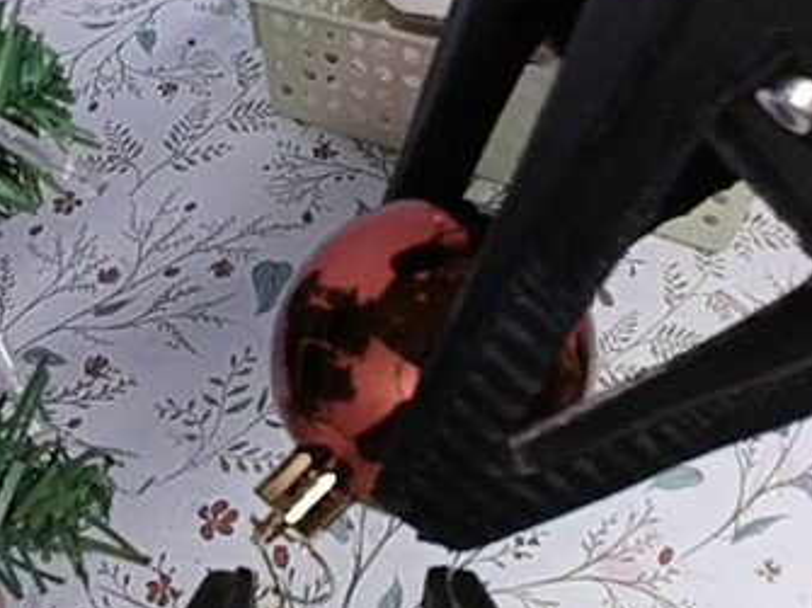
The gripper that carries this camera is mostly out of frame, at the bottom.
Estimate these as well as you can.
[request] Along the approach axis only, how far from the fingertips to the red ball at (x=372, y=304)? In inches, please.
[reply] The red ball at (x=372, y=304) is 1.1 in ahead.
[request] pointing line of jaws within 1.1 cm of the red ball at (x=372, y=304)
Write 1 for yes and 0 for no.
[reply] 0
